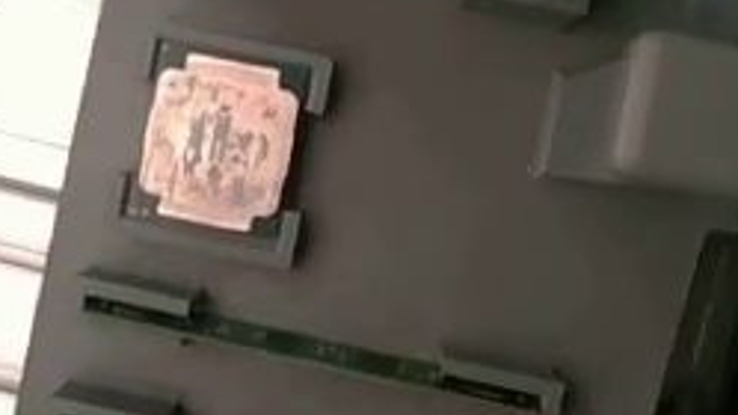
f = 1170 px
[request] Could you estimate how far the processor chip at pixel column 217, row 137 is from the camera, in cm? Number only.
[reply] 34.6
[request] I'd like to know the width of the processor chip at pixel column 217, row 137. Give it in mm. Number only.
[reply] 43
